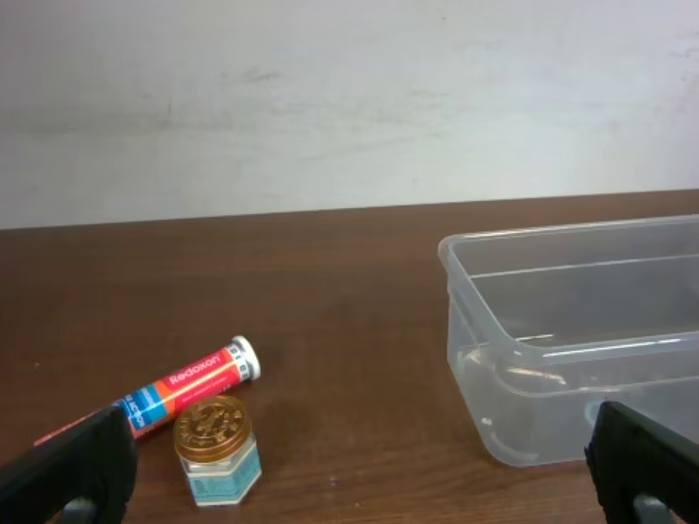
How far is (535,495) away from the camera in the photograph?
26.2 centimetres

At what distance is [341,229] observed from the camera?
0.576m

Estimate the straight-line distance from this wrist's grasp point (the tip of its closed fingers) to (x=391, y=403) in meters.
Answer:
0.243

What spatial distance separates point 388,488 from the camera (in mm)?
272

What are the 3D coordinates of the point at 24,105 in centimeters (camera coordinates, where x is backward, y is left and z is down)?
(-53.8, 36.3, -17.5)

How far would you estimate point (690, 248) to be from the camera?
1.145 feet

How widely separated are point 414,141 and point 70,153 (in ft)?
1.353

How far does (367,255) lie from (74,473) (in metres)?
0.443

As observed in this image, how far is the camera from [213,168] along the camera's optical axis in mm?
590

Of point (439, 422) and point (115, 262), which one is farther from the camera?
point (115, 262)

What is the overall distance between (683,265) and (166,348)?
1.369 feet

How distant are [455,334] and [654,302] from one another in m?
0.186

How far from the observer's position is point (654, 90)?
58.3 cm

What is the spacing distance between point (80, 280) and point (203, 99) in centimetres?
23.9

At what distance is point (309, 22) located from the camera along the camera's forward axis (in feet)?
1.703

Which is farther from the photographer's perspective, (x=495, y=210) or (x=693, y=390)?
(x=495, y=210)

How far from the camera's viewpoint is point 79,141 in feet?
1.843

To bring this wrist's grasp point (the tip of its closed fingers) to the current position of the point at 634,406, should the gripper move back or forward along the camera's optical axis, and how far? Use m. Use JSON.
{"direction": "forward", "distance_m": 0.154}

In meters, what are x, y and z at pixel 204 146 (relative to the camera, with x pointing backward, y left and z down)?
(-0.576, 0.174, -0.139)

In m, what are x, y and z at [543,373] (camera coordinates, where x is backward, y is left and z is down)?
(-0.223, -0.094, 0.054)

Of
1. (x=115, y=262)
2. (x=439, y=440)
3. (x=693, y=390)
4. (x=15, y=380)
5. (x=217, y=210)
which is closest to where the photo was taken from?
(x=693, y=390)

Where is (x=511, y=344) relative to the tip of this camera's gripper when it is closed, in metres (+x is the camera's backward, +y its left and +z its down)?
(-0.132, -0.076, 0.006)

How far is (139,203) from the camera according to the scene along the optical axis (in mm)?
605

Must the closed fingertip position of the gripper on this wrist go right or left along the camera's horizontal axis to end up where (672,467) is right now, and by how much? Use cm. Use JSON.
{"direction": "right", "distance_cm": 4.6}

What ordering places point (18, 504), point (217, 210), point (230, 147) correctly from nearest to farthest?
point (18, 504), point (230, 147), point (217, 210)

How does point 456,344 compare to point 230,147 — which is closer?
point 456,344

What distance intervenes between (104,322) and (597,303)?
41.9 cm
